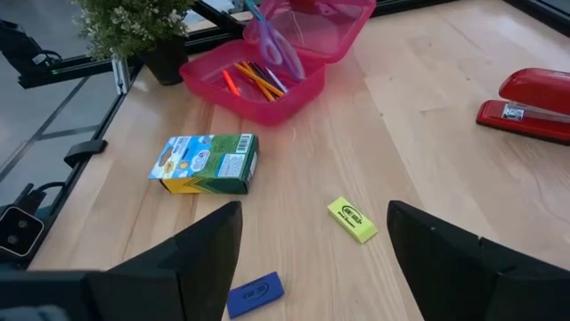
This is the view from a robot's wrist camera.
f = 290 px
With respect to the fingers, the purple handles @ x=266, y=40 is located on the left.
To line up on the purple handles @ x=266, y=40, the camera view shows the gripper should go up.
From where the picture was taken, the purple handles @ x=266, y=40 is about 437 millimetres away.
